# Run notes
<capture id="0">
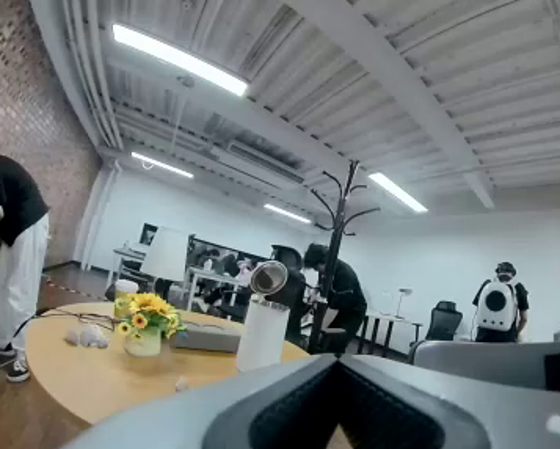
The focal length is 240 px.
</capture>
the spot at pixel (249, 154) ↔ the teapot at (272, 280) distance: 3.2 meters
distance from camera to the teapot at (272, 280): 0.8 meters
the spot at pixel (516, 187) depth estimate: 2.5 meters
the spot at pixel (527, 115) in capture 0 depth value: 1.4 meters
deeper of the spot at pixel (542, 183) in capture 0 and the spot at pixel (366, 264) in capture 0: the spot at pixel (366, 264) in capture 0
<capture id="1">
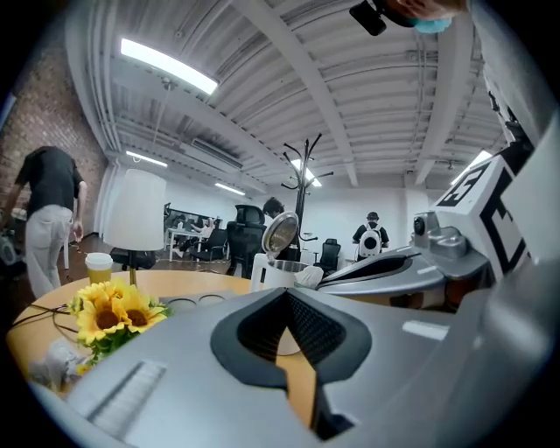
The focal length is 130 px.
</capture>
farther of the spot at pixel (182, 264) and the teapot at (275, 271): the spot at pixel (182, 264)
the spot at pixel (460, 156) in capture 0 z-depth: 2.2 meters
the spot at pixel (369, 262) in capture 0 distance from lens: 4.4 meters
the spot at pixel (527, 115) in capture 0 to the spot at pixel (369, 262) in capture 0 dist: 3.6 meters
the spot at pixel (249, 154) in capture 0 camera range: 3.7 meters
